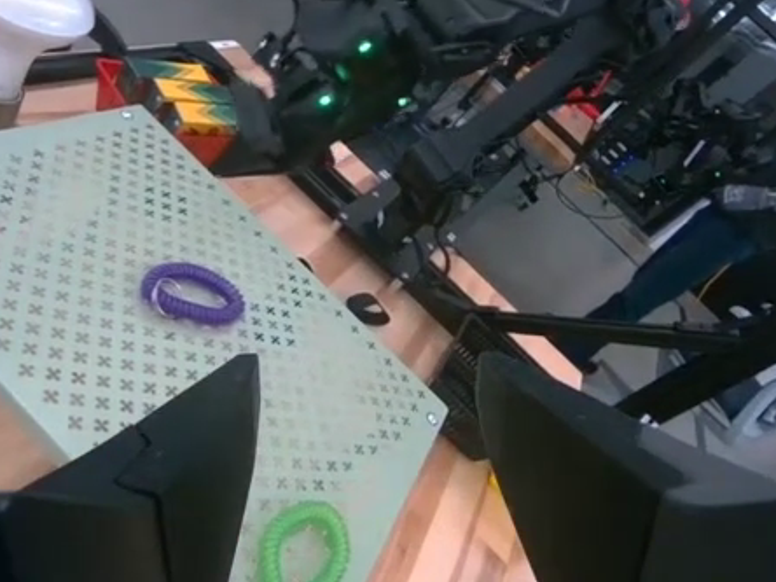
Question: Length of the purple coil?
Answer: 2.4 in

